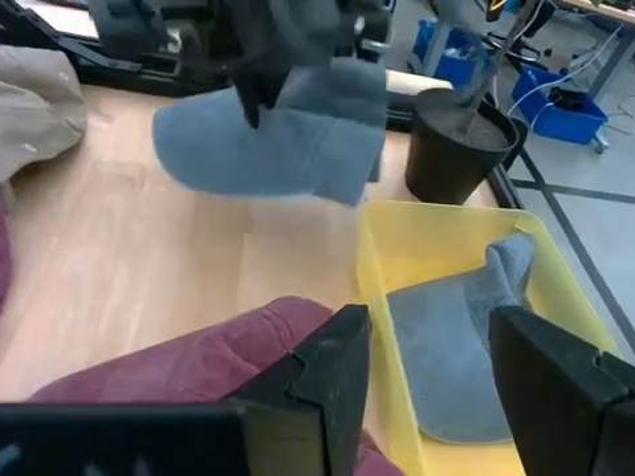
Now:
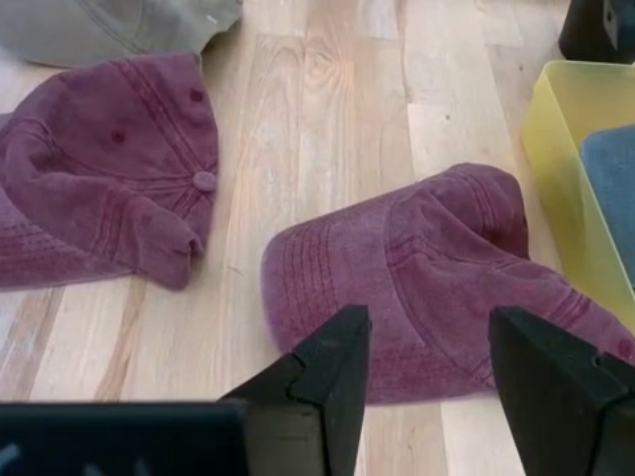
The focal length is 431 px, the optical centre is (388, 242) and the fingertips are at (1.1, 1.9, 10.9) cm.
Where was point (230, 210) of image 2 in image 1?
[6, 352]
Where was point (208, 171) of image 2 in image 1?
out of view
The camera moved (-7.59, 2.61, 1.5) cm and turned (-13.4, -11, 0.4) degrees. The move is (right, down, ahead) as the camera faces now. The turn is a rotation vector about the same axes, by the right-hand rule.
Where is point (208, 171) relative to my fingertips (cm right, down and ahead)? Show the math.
Match in image 1: out of view, so can't triangulate
Depth ≈ 31.7 cm
Right of the camera = (x - centre x) × depth / focal length = (208 - 388) × 31.7 / 431 = -13.2 cm
Down from the camera = (y - centre y) × depth / focal length = (171 - 242) × 31.7 / 431 = -5.2 cm
Offset = (right, down, depth) - fingertips = (-13.2, -5.2, 31.7) - (1.1, 1.9, 10.9) = (-14.3, -7.1, 20.8) cm
Between the fingers? no
